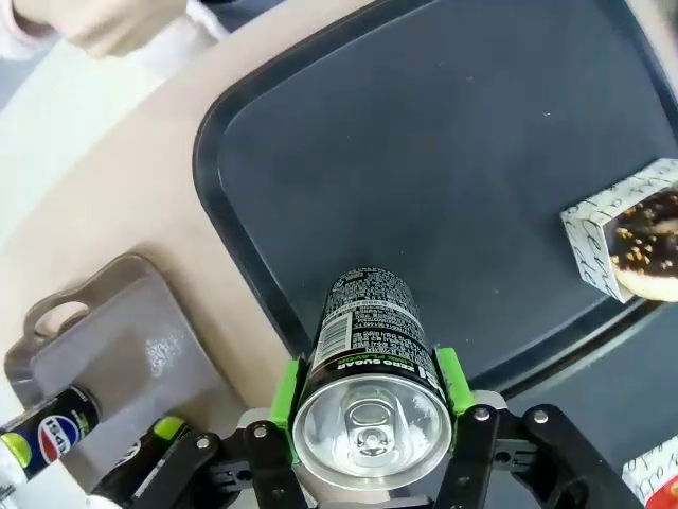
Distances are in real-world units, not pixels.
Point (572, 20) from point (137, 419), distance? approximately 47 cm
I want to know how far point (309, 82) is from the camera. approximately 22 cm
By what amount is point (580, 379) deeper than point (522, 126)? approximately 4 cm
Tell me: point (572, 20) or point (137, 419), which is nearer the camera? point (572, 20)
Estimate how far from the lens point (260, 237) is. approximately 24 cm
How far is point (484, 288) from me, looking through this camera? approximately 25 cm
